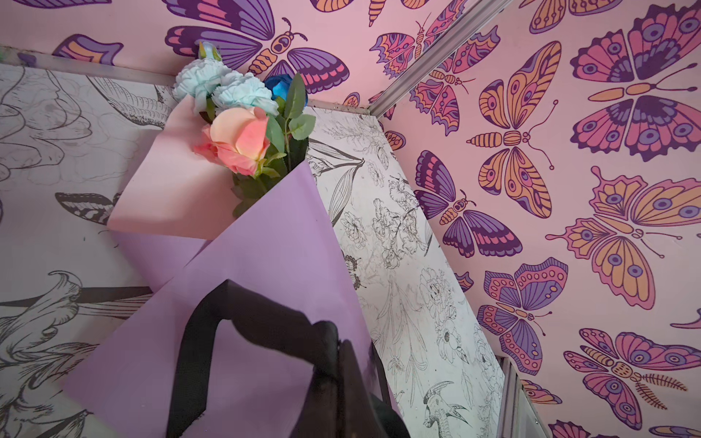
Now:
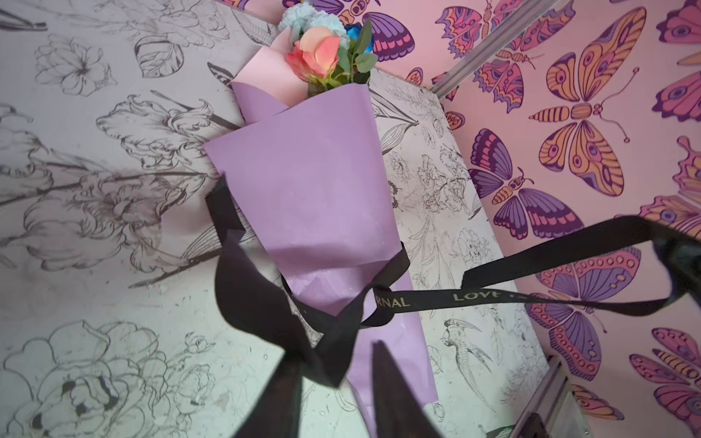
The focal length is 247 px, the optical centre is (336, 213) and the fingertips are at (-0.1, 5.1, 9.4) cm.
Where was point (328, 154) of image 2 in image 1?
[276, 276]
